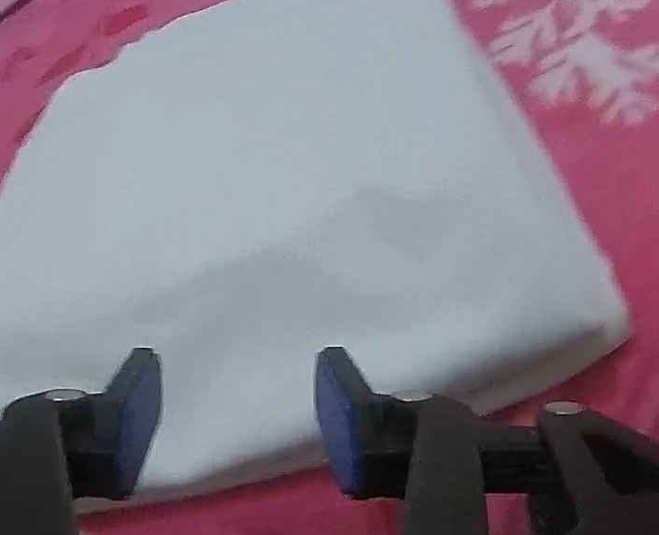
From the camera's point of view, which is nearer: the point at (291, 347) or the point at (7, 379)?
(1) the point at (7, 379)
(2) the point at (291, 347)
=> 2
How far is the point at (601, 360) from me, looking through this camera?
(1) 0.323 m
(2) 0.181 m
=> 2
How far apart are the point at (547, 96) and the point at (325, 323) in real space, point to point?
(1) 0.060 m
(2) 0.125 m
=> 2
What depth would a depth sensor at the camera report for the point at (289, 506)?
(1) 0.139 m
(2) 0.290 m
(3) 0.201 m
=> 3
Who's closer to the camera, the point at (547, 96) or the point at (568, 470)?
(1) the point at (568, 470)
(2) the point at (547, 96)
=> 1
